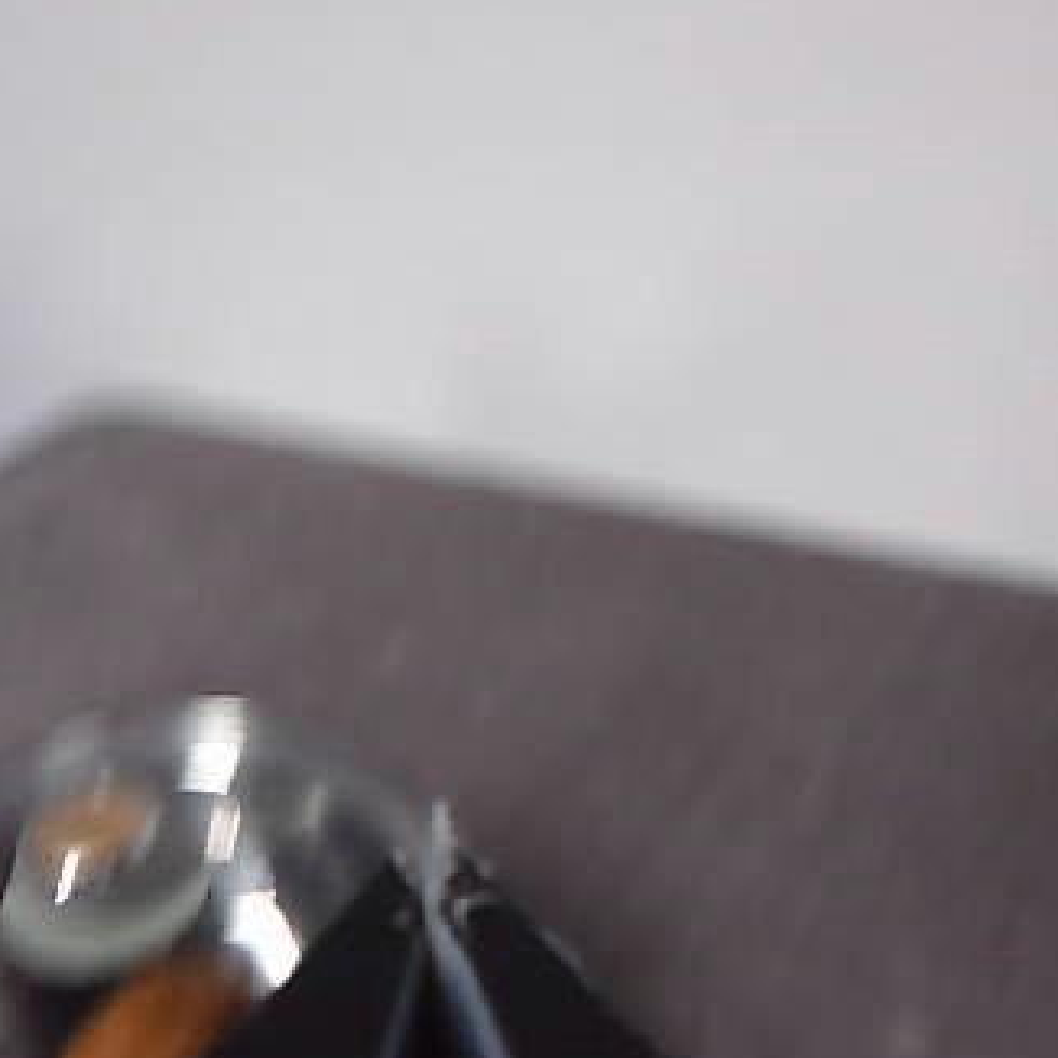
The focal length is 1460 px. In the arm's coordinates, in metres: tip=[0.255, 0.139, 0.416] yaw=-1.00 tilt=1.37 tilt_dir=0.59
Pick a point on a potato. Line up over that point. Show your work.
Potato: at (141, 1046)
Going straight down, the gripper lands: below the picture
Error right in the picture: about -0.120 m
Error up in the picture: about 0.243 m
Picture right, in the arm's axes = (cos(yaw), sin(yaw)) = (cos(-1.00), sin(-1.00)) = (0.540, -0.841)
Picture up, in the arm's axes = (-sin(yaw), cos(yaw)) = (0.841, 0.540)
Move = error right * picture right + error up * picture up = -0.120 * (0.540, -0.841) + 0.243 * (0.841, 0.540) = (0.140, 0.232) m
Goal = tip + move = (0.255, 0.139) + (0.140, 0.232) = (0.395, 0.371) m
Distance to move = sqrt(0.140^2 + 0.232^2) = 0.271 m
Lined up already (within 0.02 m)? 0.271 >= 0.02, so no
